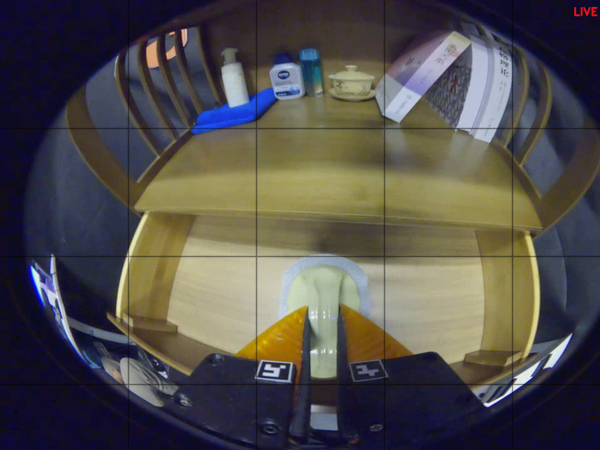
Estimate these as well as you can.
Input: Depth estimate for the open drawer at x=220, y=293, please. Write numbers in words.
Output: Twenty-six centimetres.
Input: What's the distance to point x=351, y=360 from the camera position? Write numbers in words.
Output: Seven centimetres.
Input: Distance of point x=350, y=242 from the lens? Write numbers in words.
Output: Twenty-six centimetres.
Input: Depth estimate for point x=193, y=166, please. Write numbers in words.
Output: Twenty-four centimetres.
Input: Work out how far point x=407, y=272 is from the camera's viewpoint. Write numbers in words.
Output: Twenty-two centimetres.
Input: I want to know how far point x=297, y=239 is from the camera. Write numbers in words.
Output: Twenty-eight centimetres.
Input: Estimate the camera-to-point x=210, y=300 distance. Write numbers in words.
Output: Twenty-six centimetres.
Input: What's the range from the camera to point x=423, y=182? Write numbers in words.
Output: Sixteen centimetres.
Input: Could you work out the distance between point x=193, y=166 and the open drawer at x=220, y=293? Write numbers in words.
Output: Twenty-one centimetres.
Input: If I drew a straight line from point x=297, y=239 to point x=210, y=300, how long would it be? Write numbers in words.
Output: Seventeen centimetres.
